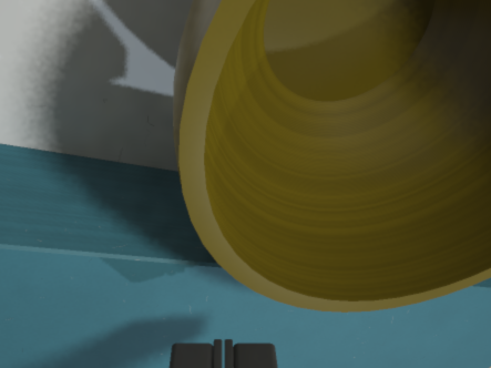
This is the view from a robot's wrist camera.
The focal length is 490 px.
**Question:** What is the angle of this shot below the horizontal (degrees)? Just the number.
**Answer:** 48

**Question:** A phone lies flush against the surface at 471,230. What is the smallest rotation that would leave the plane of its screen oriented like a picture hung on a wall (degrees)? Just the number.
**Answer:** 7

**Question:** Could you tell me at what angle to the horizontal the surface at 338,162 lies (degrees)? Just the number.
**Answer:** 50

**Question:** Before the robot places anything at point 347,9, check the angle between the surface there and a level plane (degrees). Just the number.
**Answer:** 0

